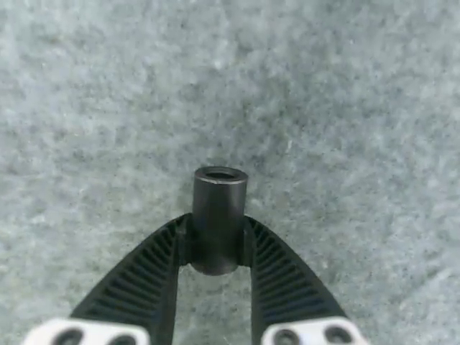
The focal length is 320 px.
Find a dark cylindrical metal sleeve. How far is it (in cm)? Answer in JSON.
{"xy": [219, 186], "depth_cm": 10.9}
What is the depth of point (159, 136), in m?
0.129
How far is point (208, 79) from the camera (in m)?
0.127
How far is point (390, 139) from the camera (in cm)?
13.4
